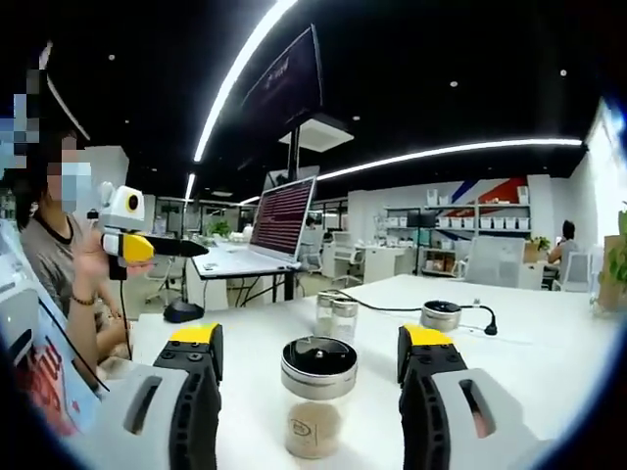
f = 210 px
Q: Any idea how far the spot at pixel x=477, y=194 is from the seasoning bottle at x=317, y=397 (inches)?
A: 216.3 inches
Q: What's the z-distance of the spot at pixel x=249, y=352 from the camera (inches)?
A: 11.8 inches
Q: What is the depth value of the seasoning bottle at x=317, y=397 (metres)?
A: 0.102 metres
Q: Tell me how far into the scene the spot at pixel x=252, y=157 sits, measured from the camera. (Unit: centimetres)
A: 71.9 centimetres
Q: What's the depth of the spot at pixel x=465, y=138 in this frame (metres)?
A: 2.650 metres
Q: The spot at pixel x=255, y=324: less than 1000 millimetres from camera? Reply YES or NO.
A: YES
